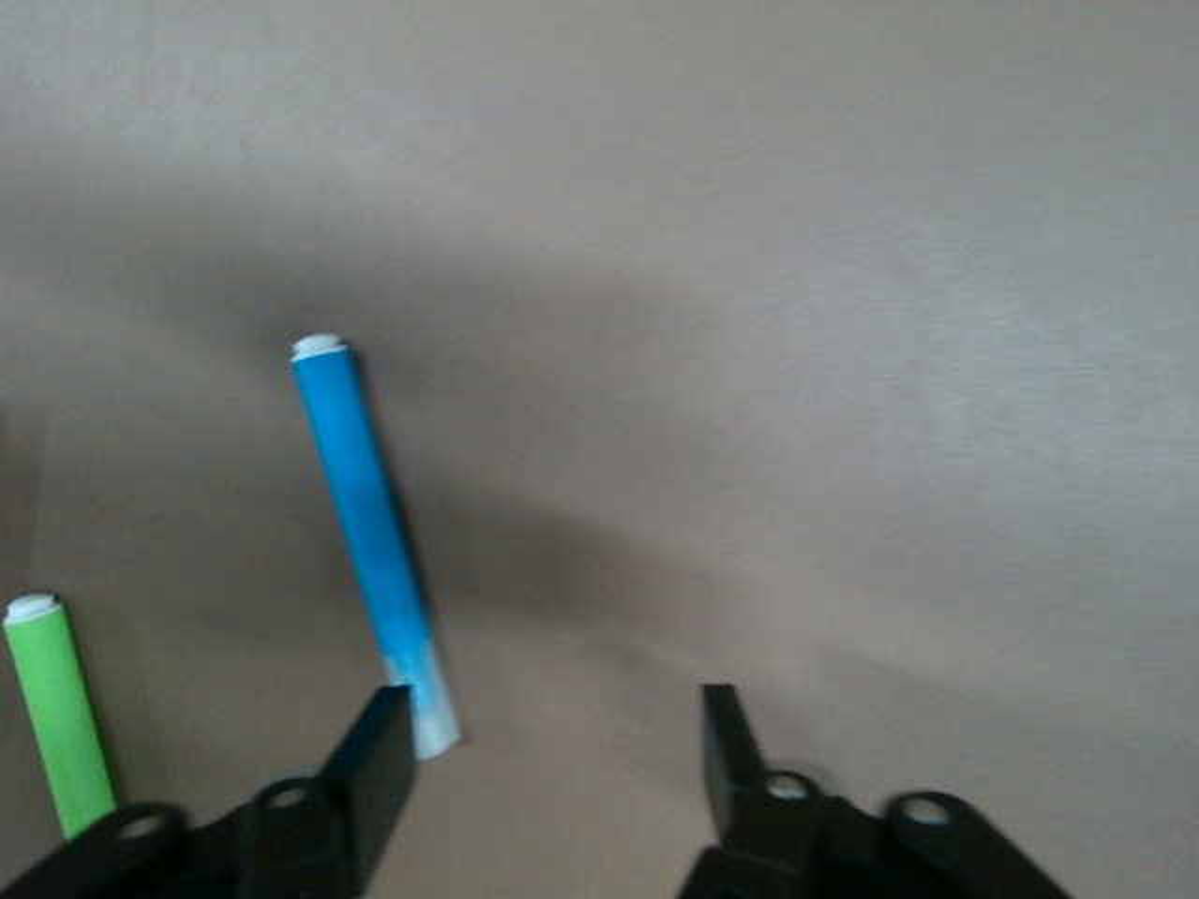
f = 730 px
**Question:** how wide would u say the blue marker is
Report lengths in centimeters.
**Answer:** 1.5cm

**Question:** I'd like the real length of the blue marker, please. Report lengths in centimeters.
**Answer:** 13.2cm

**Question:** Tell me the distance from the viewpoint to the blue marker. Report lengths in centimeters.
**Answer:** 20.5cm

